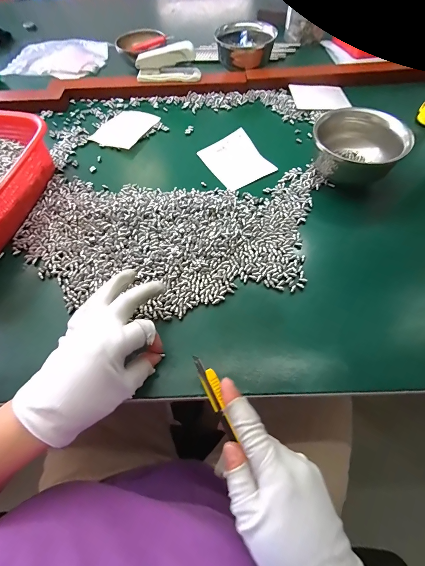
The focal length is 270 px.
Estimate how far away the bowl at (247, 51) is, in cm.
56.3
